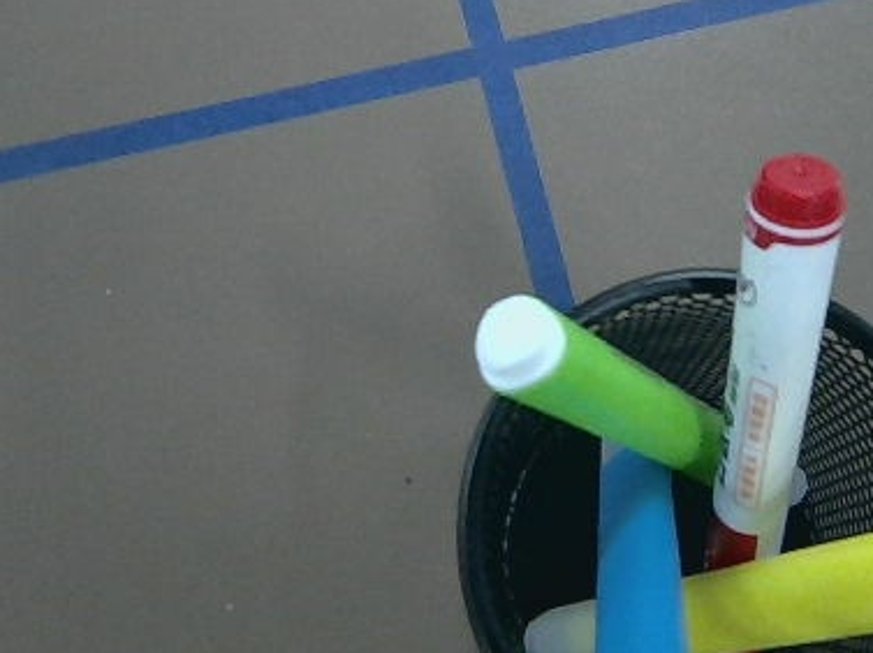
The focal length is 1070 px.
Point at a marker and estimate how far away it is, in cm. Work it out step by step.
Location: (543, 360)
Endpoints: (583, 426), (620, 352)
Size in the image = √((620 − 583)² + (426 − 352)²) = 83 px
Actual size ≈ 1.3 cm
Distance from the camera = focal length × actual size ÷ size in the image = 1070 × 1.3 ÷ 83 = 16.8 cm
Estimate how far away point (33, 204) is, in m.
0.300
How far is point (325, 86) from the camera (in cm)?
31.5
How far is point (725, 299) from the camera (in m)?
0.214
